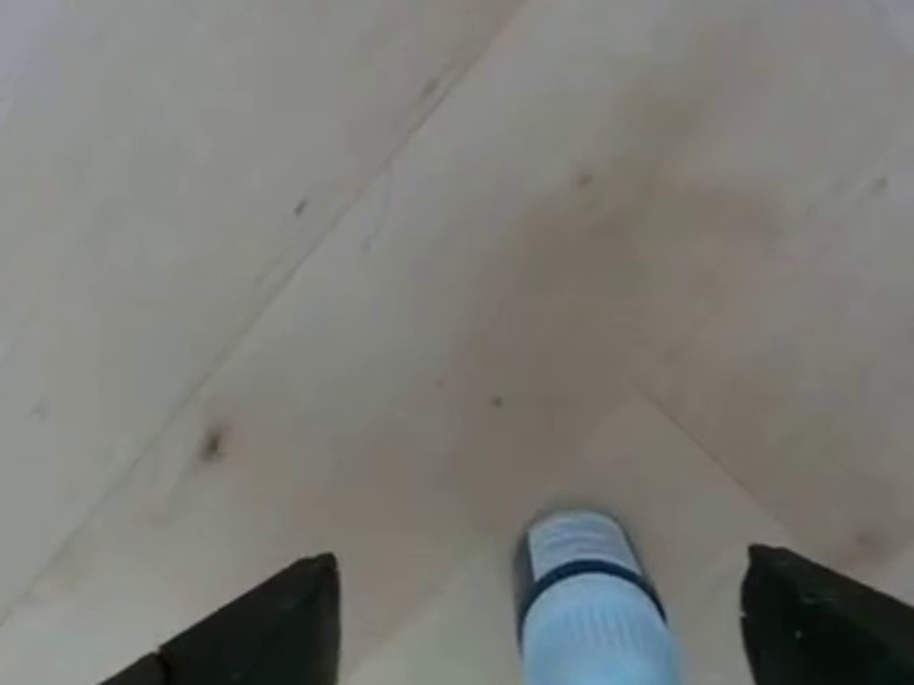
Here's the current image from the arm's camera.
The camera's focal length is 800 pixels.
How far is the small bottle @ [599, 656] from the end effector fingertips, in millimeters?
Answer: 23 millimeters
